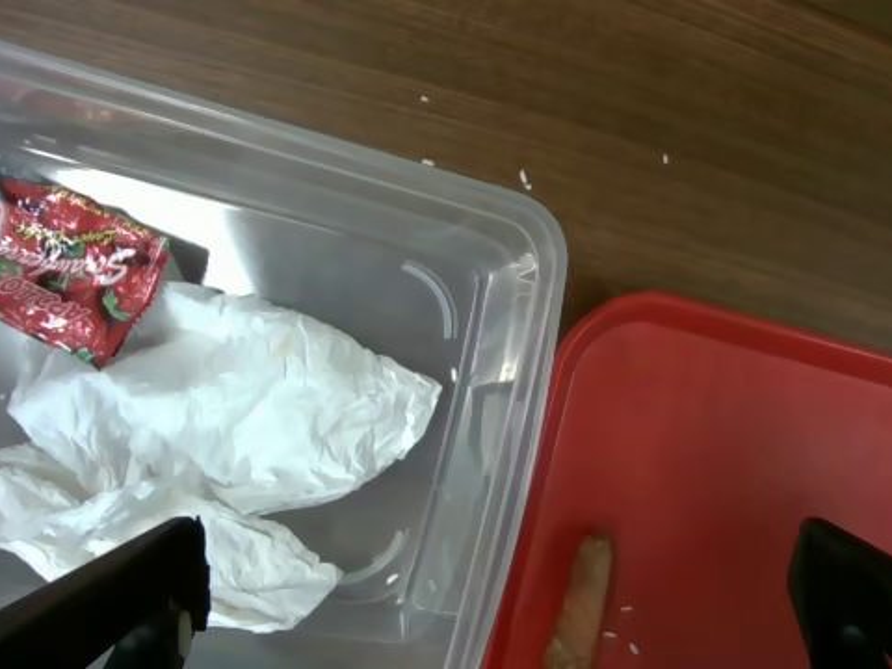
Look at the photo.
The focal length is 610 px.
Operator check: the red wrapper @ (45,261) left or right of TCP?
left
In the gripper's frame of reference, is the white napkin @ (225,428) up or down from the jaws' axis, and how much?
down 62mm
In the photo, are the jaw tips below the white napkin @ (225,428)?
yep
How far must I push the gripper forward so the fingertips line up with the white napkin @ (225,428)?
~122mm
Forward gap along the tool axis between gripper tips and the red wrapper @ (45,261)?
~152mm
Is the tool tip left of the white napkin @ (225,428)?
nope
